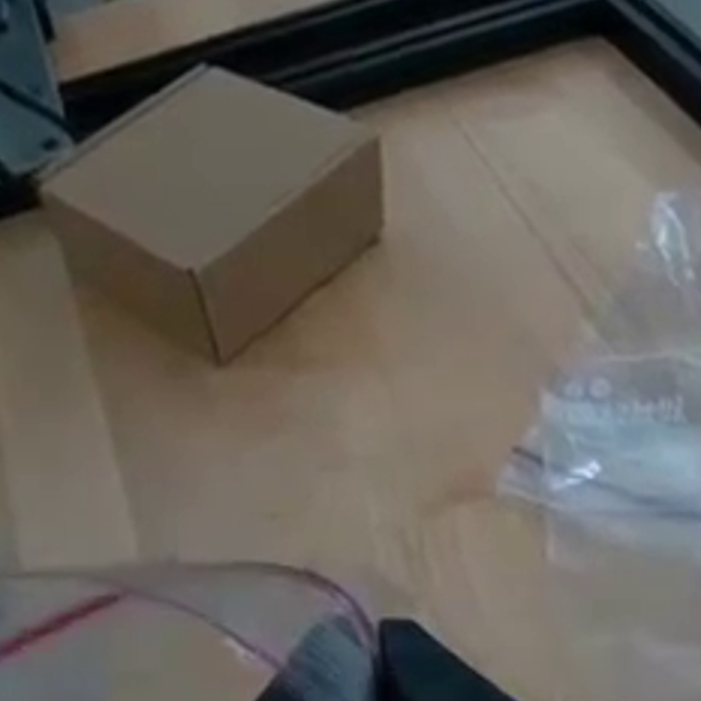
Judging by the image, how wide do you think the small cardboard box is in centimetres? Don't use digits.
Twelve centimetres.
